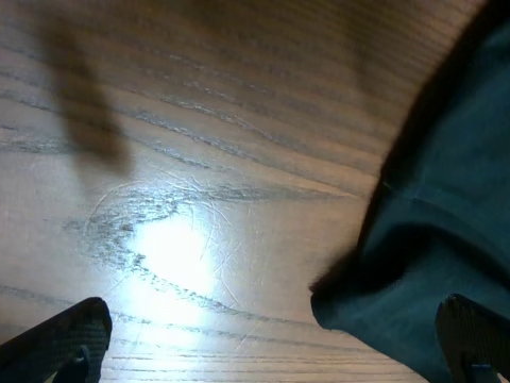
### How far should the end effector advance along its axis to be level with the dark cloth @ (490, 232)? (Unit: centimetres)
9

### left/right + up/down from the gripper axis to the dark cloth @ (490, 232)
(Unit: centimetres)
12 right, 3 down

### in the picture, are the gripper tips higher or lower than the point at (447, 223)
lower

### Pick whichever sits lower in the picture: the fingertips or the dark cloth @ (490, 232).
the fingertips

